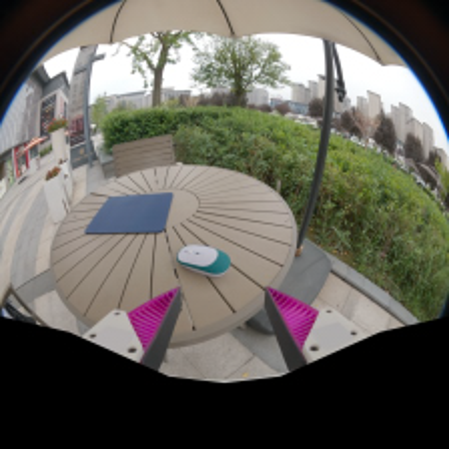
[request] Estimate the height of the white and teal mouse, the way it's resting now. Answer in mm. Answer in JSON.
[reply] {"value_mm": 29}
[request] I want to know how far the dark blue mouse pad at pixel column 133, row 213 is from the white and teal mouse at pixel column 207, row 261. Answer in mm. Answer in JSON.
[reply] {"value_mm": 300}
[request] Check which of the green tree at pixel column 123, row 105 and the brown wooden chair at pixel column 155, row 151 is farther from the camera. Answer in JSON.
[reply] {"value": "green tree"}
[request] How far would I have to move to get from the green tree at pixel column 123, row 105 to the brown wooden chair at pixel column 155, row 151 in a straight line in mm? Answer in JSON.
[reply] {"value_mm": 4543}
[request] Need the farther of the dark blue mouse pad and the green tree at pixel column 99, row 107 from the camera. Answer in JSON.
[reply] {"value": "green tree"}
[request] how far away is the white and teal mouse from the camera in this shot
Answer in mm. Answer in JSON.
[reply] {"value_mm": 310}
